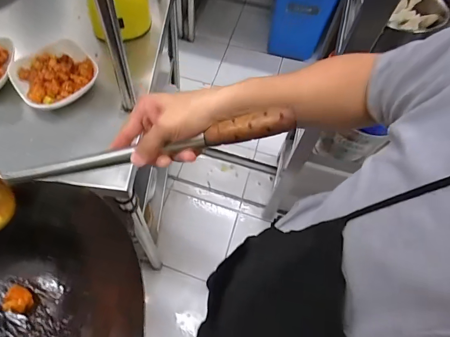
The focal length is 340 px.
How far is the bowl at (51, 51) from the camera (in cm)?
67.2
